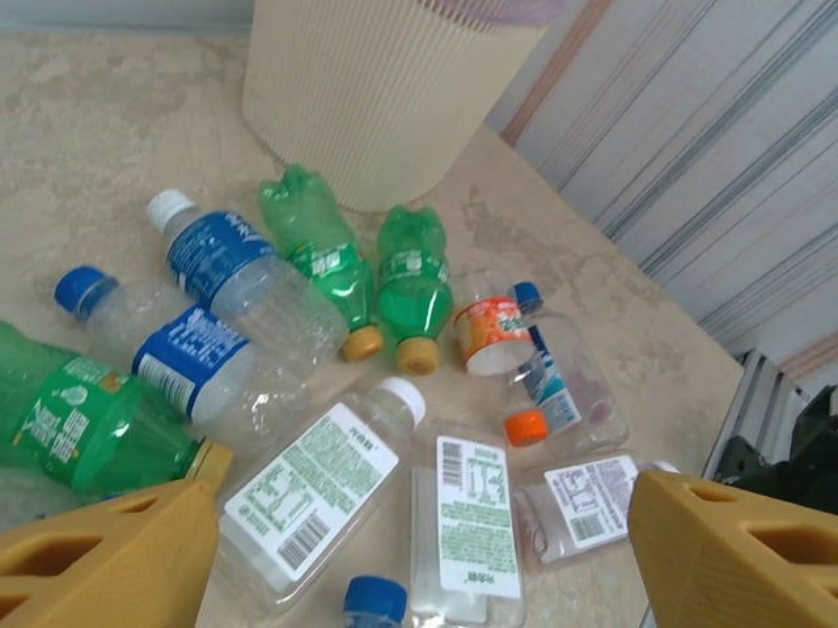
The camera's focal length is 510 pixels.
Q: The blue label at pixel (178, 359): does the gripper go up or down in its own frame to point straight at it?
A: down
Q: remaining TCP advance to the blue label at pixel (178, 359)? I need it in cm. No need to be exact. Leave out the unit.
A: 17
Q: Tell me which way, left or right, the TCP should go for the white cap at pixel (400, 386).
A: left
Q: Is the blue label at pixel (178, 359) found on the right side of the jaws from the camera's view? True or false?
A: false
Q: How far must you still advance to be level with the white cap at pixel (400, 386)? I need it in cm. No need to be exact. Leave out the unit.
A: 22
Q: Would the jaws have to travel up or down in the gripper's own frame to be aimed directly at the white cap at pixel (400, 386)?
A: down
